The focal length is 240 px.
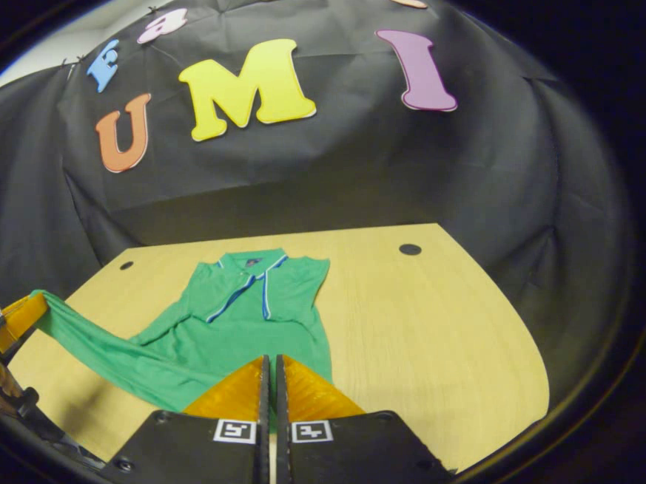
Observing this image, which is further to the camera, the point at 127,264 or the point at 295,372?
the point at 127,264

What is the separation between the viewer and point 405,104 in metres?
0.47

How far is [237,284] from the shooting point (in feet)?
1.48

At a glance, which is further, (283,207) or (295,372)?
(283,207)

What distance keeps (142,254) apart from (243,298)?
0.51 m

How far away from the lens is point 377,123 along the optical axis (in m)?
0.50

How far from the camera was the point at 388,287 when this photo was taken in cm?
43.0

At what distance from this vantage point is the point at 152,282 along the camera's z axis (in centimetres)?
47.7

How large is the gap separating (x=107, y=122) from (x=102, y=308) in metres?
0.73

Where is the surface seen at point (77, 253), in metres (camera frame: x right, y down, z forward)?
(-0.928, 0.031, 0.541)

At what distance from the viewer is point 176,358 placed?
276 millimetres

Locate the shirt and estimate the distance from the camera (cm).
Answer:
(235, 315), 37.6 cm

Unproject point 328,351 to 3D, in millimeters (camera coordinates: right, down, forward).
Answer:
(14, 174, 305)

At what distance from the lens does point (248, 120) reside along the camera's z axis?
0.51 metres

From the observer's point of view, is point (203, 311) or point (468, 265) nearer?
point (203, 311)

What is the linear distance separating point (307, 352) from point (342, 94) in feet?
2.01

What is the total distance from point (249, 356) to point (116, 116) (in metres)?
0.92

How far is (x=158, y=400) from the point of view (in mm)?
190
